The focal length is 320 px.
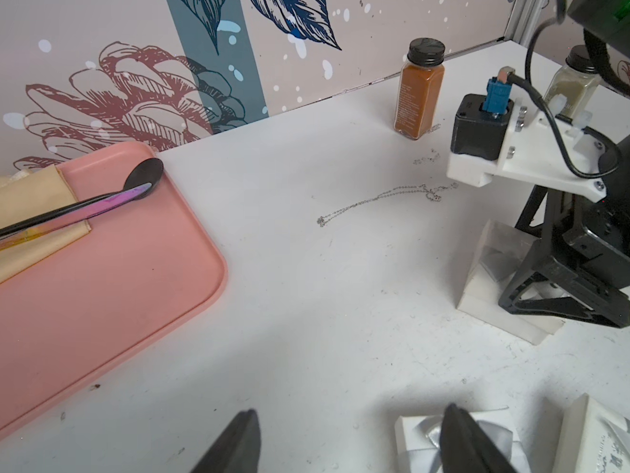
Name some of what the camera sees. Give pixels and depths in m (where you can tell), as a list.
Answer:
- necklace (369, 201)
- table (339, 333): 0.277 m

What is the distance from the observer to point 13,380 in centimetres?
27.2

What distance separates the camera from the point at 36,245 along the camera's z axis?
1.131 ft

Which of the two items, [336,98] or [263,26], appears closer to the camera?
[263,26]

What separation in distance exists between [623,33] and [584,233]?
0.088 m

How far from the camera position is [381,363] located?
258 millimetres

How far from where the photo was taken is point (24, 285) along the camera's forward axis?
325 mm

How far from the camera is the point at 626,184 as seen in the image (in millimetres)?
162

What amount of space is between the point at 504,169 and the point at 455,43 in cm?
56.1

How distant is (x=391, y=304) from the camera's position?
0.290 metres

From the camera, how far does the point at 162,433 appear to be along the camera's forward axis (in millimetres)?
243

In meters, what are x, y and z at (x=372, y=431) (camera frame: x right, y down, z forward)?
(0.043, 0.133, 0.230)

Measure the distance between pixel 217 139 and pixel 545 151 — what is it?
0.391 meters

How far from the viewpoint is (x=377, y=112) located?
0.480m

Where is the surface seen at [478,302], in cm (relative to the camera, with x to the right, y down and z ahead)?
(14.1, 5.3, 26.3)

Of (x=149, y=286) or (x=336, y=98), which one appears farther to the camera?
(x=336, y=98)

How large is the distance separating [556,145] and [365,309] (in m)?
0.185

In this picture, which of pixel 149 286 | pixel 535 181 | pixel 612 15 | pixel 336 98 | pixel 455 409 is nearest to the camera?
pixel 455 409
